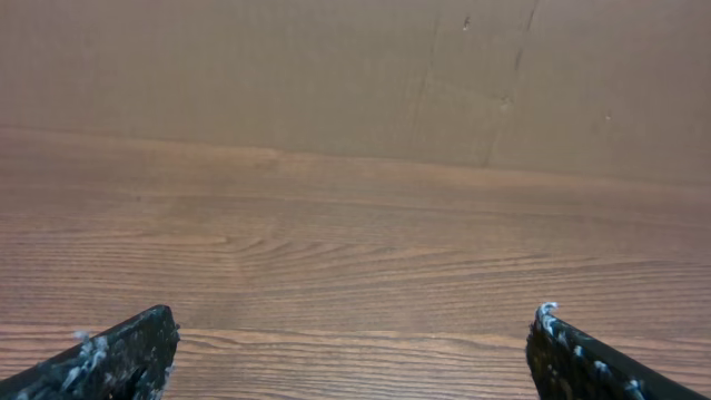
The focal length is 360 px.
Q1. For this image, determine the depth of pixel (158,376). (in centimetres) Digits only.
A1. 8.7

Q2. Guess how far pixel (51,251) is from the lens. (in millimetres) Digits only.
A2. 343

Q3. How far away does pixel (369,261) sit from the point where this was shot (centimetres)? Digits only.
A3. 38.4

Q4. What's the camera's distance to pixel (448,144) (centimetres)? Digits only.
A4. 63.9

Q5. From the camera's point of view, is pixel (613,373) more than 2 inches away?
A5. Yes

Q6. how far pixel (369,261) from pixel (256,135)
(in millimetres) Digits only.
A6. 335

